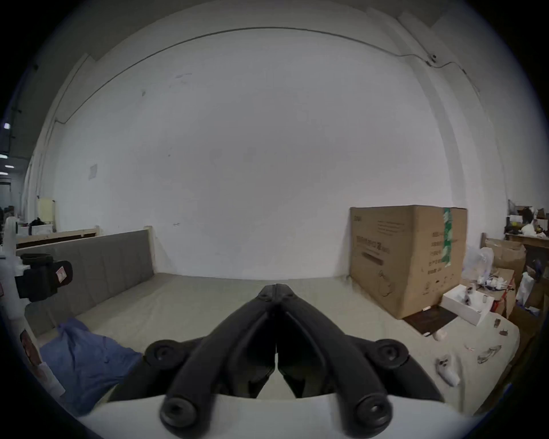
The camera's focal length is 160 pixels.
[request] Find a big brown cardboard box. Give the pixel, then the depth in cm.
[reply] (407, 261), 49 cm
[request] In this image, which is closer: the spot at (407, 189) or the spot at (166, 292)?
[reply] The spot at (166, 292).
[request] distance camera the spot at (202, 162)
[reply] ~104 cm.
